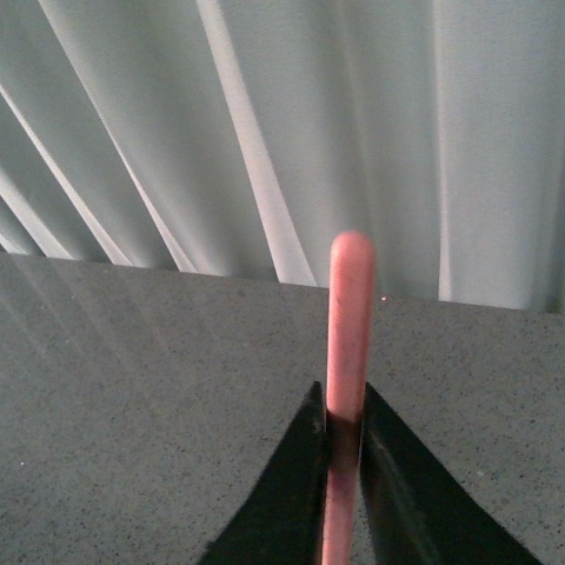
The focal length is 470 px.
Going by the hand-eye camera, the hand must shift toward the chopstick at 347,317 up.
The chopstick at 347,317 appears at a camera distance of 8.2 cm.
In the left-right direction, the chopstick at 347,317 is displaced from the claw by 0.2 cm right.
